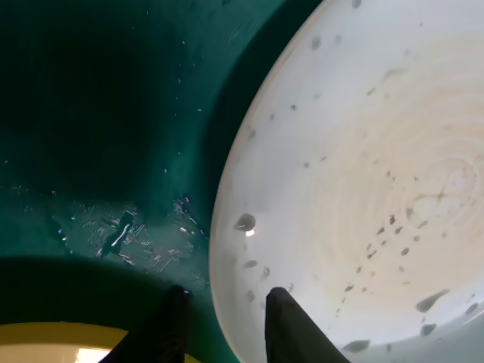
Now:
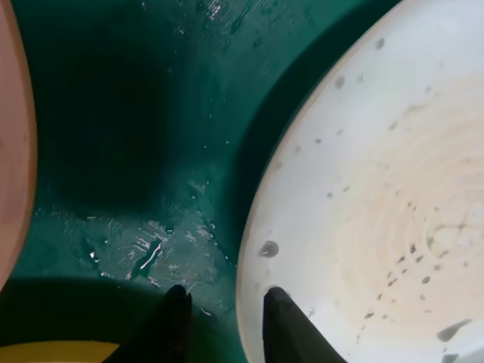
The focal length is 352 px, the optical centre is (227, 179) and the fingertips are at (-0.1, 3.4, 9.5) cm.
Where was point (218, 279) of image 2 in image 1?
[194, 254]
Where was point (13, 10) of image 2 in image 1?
out of view
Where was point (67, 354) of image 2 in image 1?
[37, 336]
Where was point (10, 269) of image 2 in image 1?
out of view
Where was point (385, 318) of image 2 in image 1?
[364, 290]
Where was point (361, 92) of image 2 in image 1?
[337, 54]
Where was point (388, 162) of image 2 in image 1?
[366, 130]
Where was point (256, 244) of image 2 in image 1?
[231, 217]
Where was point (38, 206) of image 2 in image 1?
out of view
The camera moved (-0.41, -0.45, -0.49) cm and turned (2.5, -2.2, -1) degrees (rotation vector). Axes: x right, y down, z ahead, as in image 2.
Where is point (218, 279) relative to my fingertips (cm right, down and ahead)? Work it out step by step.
In image 1: (194, 254)
Lens distortion: small
Corrected for the turn = (194, 254) rotated by (-2.5, 2.2, 1) degrees = (206, 269)
Parallax in x = 206 − 218 = -12 px
Pixels from centre = 206 − 227 = -21 px
Depth = (focal length × move right − pixels from centre × move ahead) / parallax = (352 × (-0.41) − (-21) × (-0.49)) / (-12) = (-144.32 − 10.29) / (-12) = -154.61 / (-12) = 12.9 cm
Right of the camera = (x − centre x) × depth / focal length = (218 − 227) × 12.9 / 352 = -0.3 cm
Down from the camera = (y − centre y) × depth / focal length = (279 − 179) × 12.9 / 352 = 3.7 cm
From the fingertips = (right, down, depth) − fingertips = (-0.3, 3.7, 12.9) − (-0.1, 3.4, 9.5) = (-0.2, 0.3, 3.4) cm
Would closing now pinch that exact spot? no
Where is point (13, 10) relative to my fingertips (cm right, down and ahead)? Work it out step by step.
In image 1: out of view, so can't triangulate
Depth by eye ≈ 8.3 cm
Right of the camera = (x − centre x) × depth / focal length = (13 − 227) × 8.3 / 352 = -5.0 cm
Down from the camera = (y − centre y) × depth / focal length = (10 − 179) × 8.3 / 352 = -4.0 cm
From the fingertips = (right, down, depth) − fingertips = (-5.0, -4.0, 8.3) − (-0.1, 3.4, 9.5) = (-4.9, -7.4, -1.2) cm
Would closing now pinch that exact spot? no
